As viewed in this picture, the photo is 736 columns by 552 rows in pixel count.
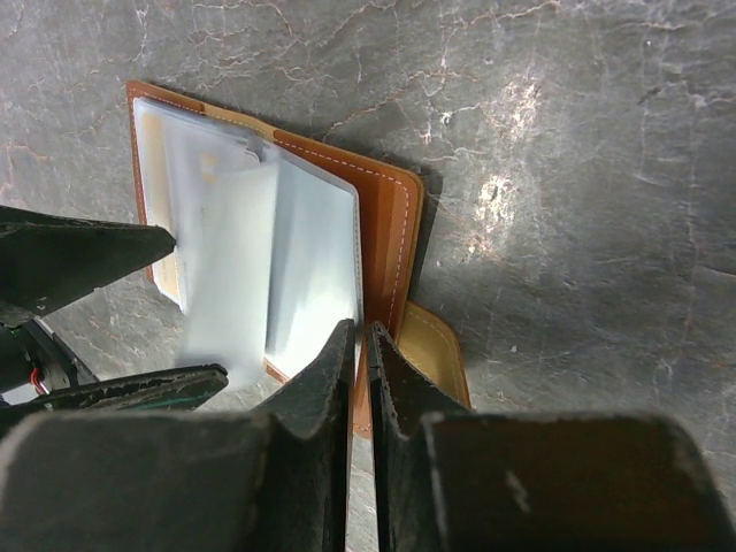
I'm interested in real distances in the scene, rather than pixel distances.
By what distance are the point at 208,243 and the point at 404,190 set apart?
94 millimetres

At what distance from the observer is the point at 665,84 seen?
89 mm

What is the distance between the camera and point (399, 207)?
0.129 metres

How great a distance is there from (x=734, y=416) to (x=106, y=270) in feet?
0.699

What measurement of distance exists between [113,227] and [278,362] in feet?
0.284

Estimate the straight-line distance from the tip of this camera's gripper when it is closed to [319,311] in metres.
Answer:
0.023

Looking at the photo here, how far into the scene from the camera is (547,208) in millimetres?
110

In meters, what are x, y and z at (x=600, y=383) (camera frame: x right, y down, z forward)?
(0.060, 0.027, 0.115)

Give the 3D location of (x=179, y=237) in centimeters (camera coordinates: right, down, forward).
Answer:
(-8.4, -1.8, 20.3)

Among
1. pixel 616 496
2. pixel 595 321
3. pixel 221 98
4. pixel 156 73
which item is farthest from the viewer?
pixel 156 73

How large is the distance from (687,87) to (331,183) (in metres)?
0.091

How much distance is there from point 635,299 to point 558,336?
21 mm

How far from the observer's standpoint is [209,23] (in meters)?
0.164

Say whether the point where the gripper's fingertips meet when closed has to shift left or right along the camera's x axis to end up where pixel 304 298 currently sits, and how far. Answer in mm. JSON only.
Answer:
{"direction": "left", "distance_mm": 21}

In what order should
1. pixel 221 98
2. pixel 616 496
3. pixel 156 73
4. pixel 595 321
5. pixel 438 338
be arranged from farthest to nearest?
pixel 156 73, pixel 221 98, pixel 438 338, pixel 595 321, pixel 616 496

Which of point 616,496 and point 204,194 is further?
point 204,194

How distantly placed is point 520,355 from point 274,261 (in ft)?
0.319

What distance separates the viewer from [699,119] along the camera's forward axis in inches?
3.42

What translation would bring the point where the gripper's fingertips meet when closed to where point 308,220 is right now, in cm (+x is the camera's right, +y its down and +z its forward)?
(-1.7, -3.7, 0.4)

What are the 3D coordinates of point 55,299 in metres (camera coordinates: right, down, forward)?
(-0.130, 0.009, 0.187)

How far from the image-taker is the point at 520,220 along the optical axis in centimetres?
11.5

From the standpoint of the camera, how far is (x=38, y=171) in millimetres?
319

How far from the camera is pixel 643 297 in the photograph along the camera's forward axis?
0.103 meters

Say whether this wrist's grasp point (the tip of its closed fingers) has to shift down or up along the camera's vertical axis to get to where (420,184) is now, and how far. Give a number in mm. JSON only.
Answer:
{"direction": "up", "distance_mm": 44}

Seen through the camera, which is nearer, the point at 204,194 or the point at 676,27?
the point at 676,27

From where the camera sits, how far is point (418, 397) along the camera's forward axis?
3.34 inches
